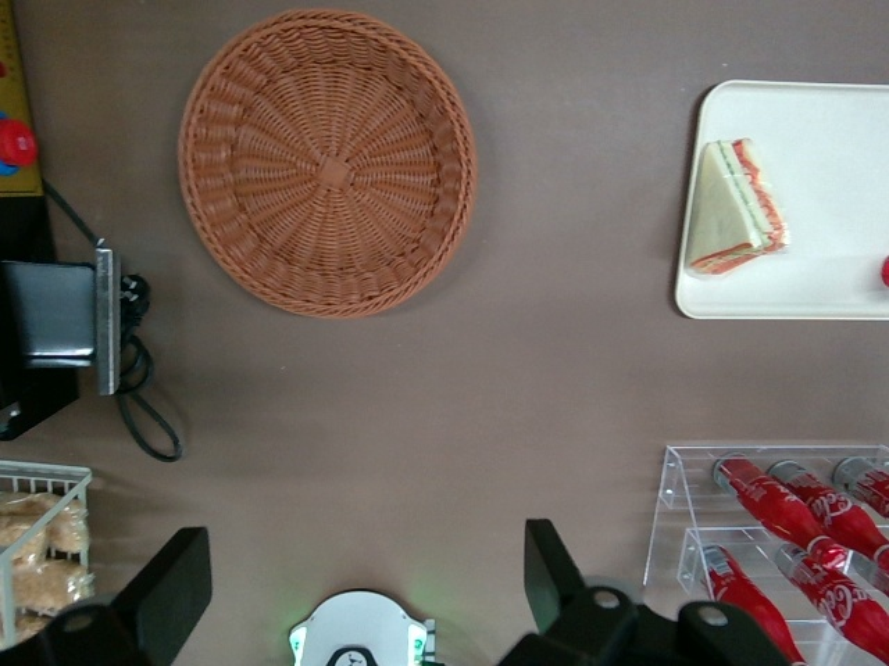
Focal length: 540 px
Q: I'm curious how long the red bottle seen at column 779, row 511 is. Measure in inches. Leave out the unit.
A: 7.1
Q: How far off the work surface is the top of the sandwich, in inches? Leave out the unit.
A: 4.2
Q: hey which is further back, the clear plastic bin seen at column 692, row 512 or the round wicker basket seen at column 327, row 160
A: clear plastic bin
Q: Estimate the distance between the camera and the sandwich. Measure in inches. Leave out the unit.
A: 21.7
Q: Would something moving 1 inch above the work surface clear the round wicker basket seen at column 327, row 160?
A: No
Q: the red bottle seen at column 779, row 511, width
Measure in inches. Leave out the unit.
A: 1.9
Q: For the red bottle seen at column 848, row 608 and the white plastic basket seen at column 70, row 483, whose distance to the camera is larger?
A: white plastic basket
